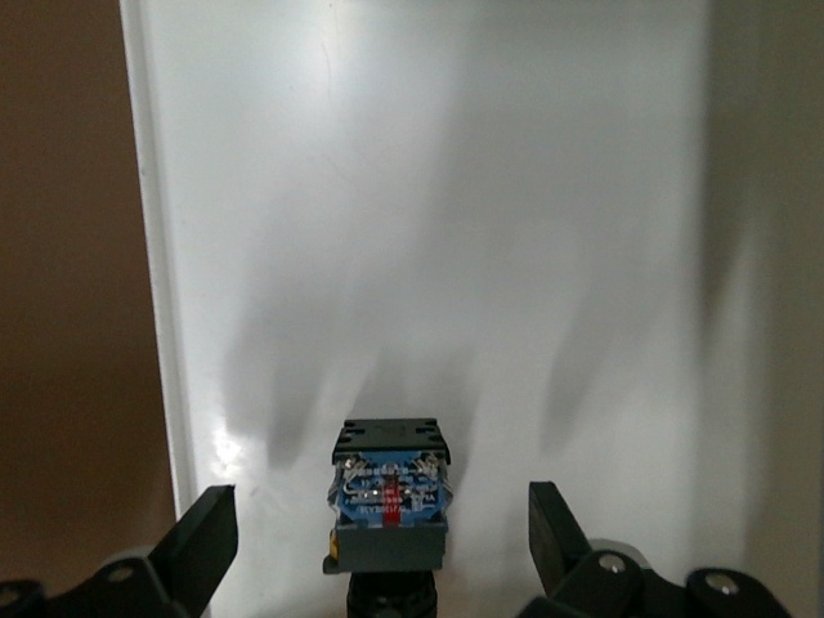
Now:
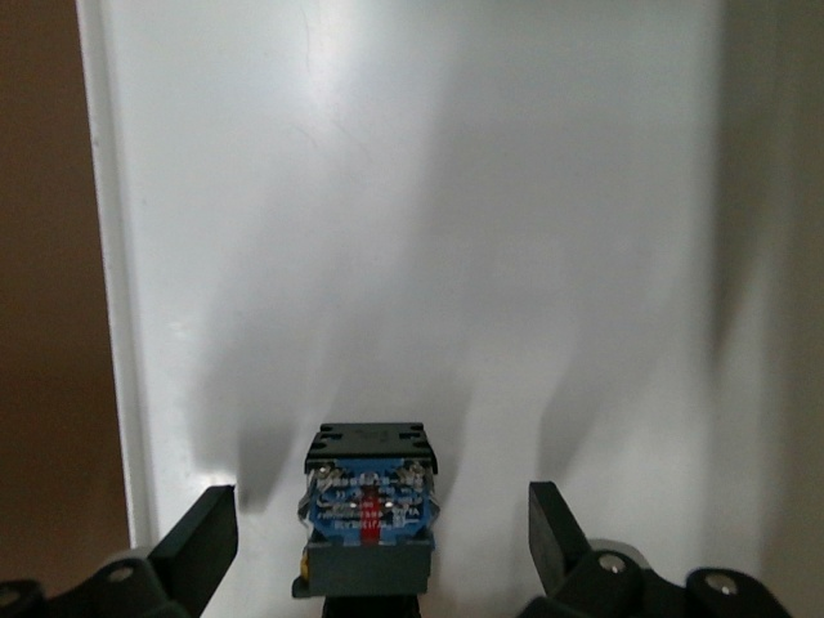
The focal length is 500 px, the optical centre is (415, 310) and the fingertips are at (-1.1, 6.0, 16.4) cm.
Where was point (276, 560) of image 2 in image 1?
[307, 540]
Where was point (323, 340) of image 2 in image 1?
[345, 343]
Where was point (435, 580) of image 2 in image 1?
[449, 556]
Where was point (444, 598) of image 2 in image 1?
[457, 572]
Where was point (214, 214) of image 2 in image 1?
[246, 233]
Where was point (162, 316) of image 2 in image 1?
[202, 325]
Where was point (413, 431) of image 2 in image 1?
[428, 426]
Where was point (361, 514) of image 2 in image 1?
[383, 500]
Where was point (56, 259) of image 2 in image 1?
[108, 275]
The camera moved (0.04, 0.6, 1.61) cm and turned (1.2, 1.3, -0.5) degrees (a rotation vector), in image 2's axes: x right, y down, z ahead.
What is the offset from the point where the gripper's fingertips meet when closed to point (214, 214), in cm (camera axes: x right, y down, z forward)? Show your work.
In image 1: (246, 233)
Lens distortion: small
Corrected for the turn = (246, 233) rotated by (-1.2, -1.3, 0.5) degrees = (234, 242)
Disparity in y = 242 - 214 = 28 px
Pixels from centre = 242 - 310 = -68 px
Depth = (focal length * move down - pixels from centre * move ahead) / disparity = (500 * 0.6 - (-68) * 1.61) / 28 = (300 - (-109.48)) / 28 = 409.48 / 28 = 14.6 cm
Right of the camera = (x - centre x) * depth / focal length = (214 - 415) * 14.6 / 500 = -5.9 cm
Down from the camera = (y - centre y) * depth / focal length = (214 - 310) * 14.6 / 500 = -2.8 cm
From the fingertips = (right, down, depth) - fingertips = (-5.9, -2.8, 14.6) - (-1.1, 6.0, 16.4) = (-4.8, -8.8, -1.8) cm
Is that point where the fingertips would close? no
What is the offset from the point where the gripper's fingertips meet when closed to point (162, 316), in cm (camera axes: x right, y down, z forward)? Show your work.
In image 1: (202, 325)
Lens distortion: small
Corrected for the turn = (202, 325) rotated by (-1.2, -1.3, 0.5) degrees = (188, 334)
Disparity in x = 188 - 162 = 26 px
Pixels from centre = 188 - 415 = -227 px
Depth = (focal length * move right - pixels from centre * move ahead) / disparity = (500 * 0.04 - (-227) * 1.61) / 26 = (20 - (-365.47)) / 26 = 385.47 / 26 = 14.8 cm
Right of the camera = (x - centre x) * depth / focal length = (162 - 415) * 14.8 / 500 = -7.5 cm
Down from the camera = (y - centre y) * depth / focal length = (316 - 310) * 14.8 / 500 = 0.2 cm
From the fingertips = (right, down, depth) - fingertips = (-7.5, 0.2, 14.8) - (-1.1, 6.0, 16.4) = (-6.4, -5.8, -1.6) cm
Is that point where the fingertips would close? no
